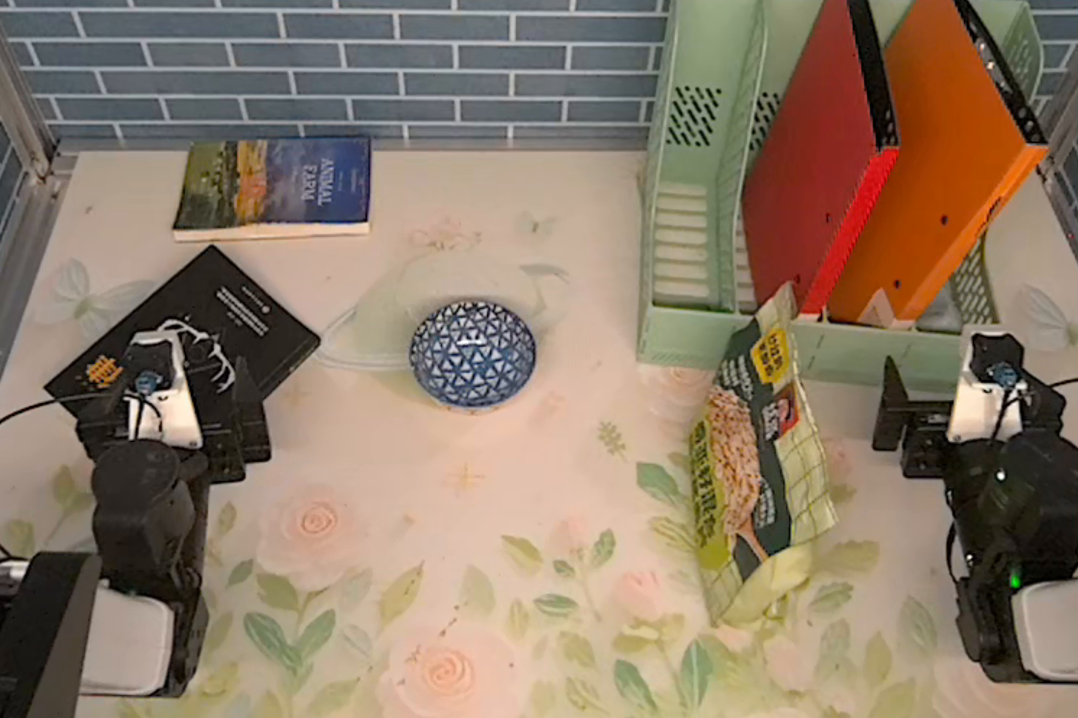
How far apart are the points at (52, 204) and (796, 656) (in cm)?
90.6
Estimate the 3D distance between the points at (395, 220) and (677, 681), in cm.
54.6
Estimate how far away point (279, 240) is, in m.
1.130
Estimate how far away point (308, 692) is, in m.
0.845
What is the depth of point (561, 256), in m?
1.141
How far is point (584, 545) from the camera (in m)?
0.924
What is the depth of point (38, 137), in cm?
123.7
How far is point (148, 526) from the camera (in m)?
0.680
